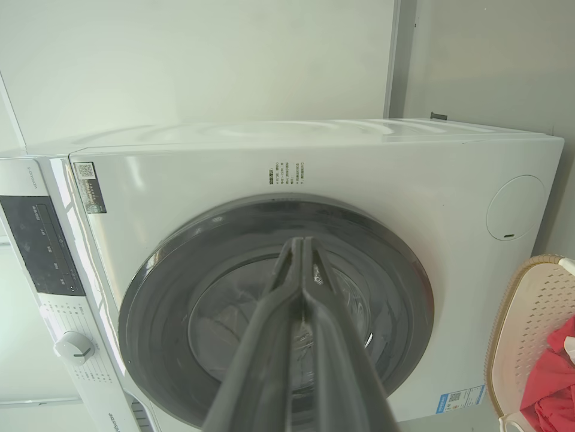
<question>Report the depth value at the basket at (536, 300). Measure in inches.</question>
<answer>Approximately 15.1 in</answer>
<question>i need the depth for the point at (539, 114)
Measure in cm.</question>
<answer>Approximately 48.0 cm</answer>
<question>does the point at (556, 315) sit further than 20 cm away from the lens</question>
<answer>Yes</answer>
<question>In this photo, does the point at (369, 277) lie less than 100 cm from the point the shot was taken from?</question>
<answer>Yes</answer>
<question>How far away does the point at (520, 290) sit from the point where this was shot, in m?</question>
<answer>Approximately 0.379 m</answer>
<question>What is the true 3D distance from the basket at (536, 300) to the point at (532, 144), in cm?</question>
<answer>Approximately 22.7 cm</answer>
